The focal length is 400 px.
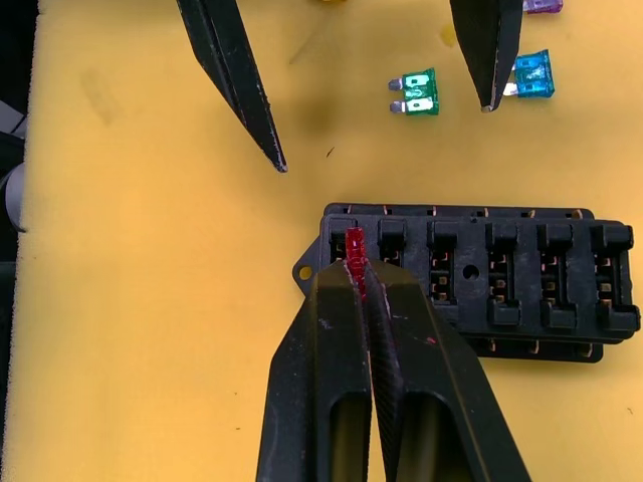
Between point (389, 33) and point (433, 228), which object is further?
point (389, 33)

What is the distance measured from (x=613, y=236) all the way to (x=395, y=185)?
7.2 centimetres

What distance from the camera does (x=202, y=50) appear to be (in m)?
0.109

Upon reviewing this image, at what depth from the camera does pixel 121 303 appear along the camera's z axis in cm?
15.0

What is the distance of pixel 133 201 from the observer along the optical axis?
157mm

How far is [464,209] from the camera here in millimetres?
138

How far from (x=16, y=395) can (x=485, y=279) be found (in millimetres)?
174

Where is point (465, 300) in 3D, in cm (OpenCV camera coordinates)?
(4.5, 1.8, 11.9)

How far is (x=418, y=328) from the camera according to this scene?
6.8 centimetres

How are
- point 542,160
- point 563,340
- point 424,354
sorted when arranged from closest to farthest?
point 424,354 < point 563,340 < point 542,160

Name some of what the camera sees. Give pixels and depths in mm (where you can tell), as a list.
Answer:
- teal fuse [531,80]: 150 mm
- purple fuse [541,5]
- red fuse [356,248]: 105 mm

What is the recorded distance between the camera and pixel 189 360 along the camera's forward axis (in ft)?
0.472

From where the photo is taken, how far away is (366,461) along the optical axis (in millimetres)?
61

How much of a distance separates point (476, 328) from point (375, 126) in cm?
8.6

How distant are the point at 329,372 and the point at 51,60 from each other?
0.194m

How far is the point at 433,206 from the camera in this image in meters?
0.139

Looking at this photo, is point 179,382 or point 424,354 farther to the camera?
point 179,382

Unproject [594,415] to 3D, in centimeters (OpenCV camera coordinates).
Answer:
(9.5, 6.0, 13.3)
